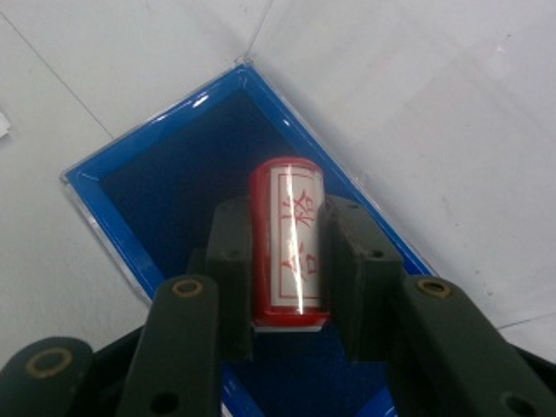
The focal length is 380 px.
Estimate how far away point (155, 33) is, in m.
0.17
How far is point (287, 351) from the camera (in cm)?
12.4
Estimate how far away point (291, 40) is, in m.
0.18
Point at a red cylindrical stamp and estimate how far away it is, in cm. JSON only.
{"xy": [285, 181], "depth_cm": 9.5}
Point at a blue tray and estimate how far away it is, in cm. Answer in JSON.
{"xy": [150, 186], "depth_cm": 13.5}
